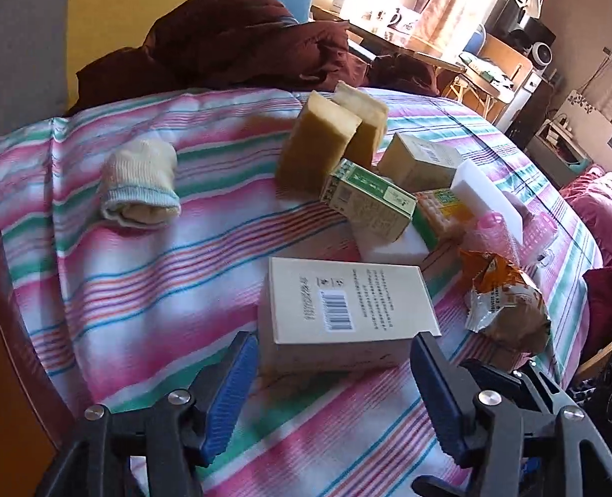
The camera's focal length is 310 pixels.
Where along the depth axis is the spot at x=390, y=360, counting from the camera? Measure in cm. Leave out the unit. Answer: 17.3
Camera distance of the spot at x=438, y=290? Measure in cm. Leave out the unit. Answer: 24.9
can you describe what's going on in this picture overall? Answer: a black two-fingered gripper is reaching toward a pale box with a barcode on a bed with a striped sheet. behind the box there's a pile of small boxes, spongy-looking blocks and crinkly packets, with a rolled-up knit item off to the left. a dark reddish-brown blanket is bunched up at the back, and there's a cluttered room beyond it.
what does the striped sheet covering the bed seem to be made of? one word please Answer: fabric
